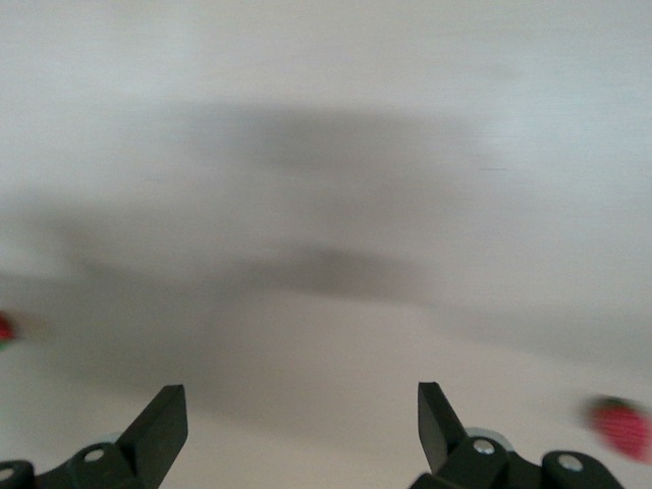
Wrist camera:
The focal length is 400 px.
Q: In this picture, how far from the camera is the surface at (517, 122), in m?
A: 0.223
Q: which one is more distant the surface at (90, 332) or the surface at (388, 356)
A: surface at (90, 332)
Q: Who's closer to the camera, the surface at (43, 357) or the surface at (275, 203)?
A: surface at (275, 203)
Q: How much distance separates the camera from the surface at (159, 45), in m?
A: 0.262
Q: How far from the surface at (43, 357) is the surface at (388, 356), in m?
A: 0.333
